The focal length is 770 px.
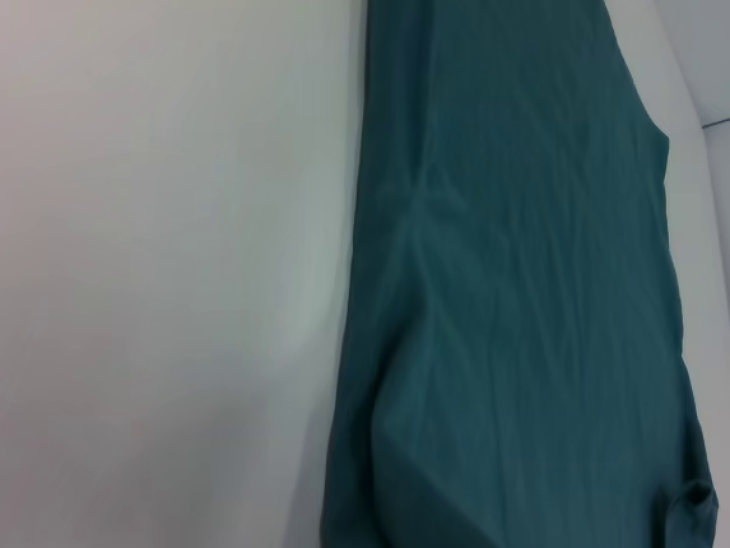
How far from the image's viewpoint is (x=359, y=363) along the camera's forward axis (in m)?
0.25

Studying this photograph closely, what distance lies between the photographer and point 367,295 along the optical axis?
259mm

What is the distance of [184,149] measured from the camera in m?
0.20

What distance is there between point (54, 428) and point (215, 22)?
127mm

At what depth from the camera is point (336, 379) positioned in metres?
0.24

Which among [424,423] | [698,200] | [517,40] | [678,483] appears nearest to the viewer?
[424,423]

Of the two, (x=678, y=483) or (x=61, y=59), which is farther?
(x=678, y=483)

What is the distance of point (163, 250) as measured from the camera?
189 millimetres

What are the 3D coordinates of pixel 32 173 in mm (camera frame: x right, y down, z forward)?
(-69, -21, 163)

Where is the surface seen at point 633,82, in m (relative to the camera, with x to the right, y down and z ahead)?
(0.261, -0.186, 0.758)

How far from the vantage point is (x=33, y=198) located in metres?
0.16

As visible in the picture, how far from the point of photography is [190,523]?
0.18 m

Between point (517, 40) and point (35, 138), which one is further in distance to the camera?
point (517, 40)

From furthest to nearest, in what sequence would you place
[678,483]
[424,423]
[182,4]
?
[678,483] → [424,423] → [182,4]

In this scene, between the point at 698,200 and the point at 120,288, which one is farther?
the point at 698,200

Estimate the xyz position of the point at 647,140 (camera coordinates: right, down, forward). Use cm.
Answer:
(27.5, -13.0, 75.8)

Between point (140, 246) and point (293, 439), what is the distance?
0.07m

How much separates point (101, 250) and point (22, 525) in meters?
0.06

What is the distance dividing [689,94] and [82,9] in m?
1.11

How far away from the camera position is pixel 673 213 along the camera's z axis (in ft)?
2.69

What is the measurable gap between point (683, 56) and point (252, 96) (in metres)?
1.01

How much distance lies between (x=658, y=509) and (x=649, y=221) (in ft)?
0.90

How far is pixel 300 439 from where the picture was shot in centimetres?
21.9
